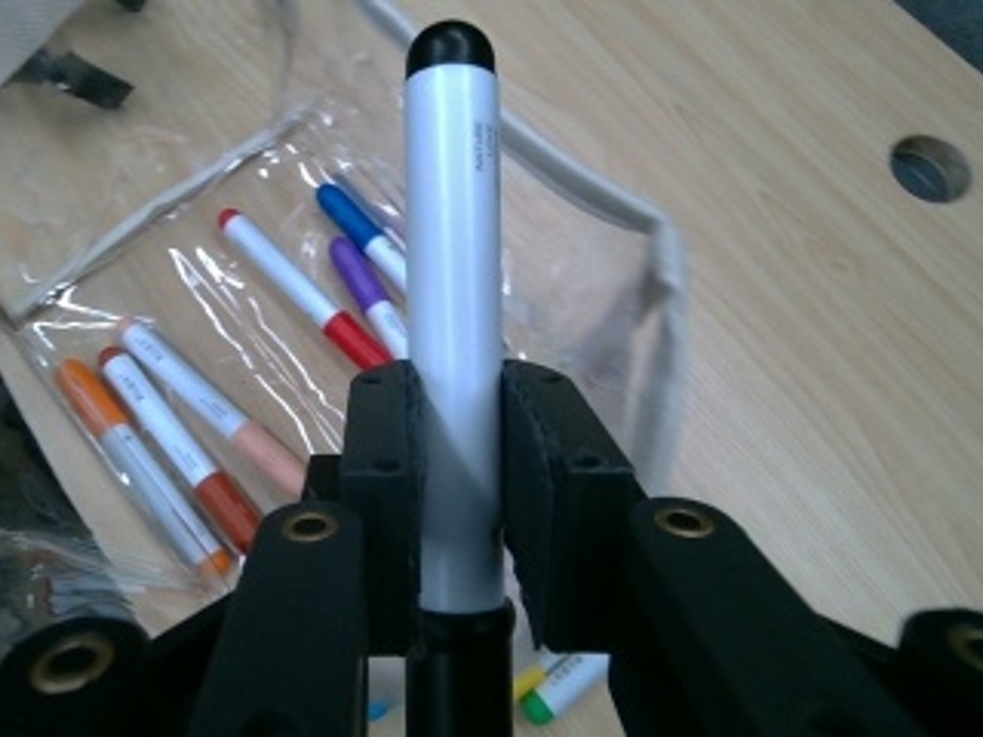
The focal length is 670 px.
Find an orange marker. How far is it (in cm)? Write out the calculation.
Pixel: (99, 409)
Edge pixels: (62, 366), (214, 571)
Size in pixels = √((214 - 62)² + (571 - 366)²) = 255 px
Physical size ≈ 12.9 cm
Distance = focal length × physical size / size in pixels = 670 × 12.9 / 255 = 33.9 cm
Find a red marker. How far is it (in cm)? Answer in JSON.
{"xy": [333, 320], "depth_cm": 34.3}
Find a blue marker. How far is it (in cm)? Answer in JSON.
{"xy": [339, 207], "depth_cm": 36.6}
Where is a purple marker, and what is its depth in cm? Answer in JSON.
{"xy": [351, 265], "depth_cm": 35.4}
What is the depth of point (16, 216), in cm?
37.4
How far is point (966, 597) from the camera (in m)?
0.323
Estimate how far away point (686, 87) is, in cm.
41.8
